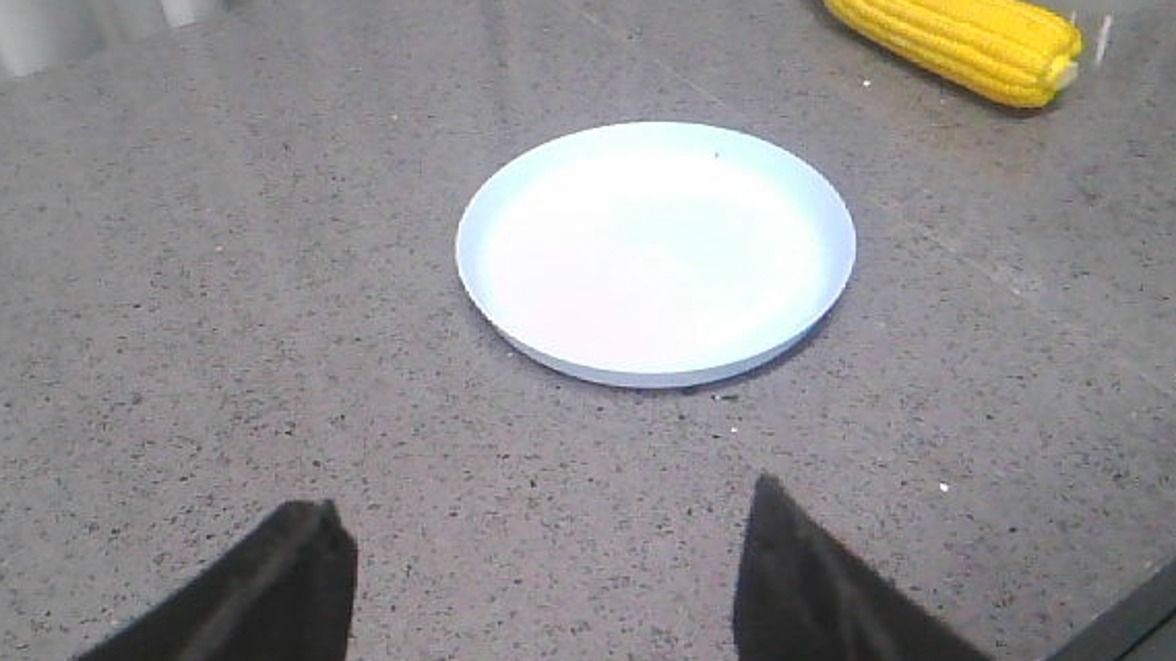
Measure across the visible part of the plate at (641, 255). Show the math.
Physical size: about 17.9 cm
Edges: (457, 255), (854, 255)
Size in the image = 854 - 457 = 397 px
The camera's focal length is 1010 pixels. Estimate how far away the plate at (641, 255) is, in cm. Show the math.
Distance = focal length * physical size / size in the image = 1010 * 17.9 / 397 = 45.5 cm
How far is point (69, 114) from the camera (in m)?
0.626
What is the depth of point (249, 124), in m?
0.602
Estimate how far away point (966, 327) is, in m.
0.438
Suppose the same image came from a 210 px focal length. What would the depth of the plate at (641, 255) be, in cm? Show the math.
Distance = focal length * physical size / size in the image = 210 * 17.9 / 397 = 9.5 cm
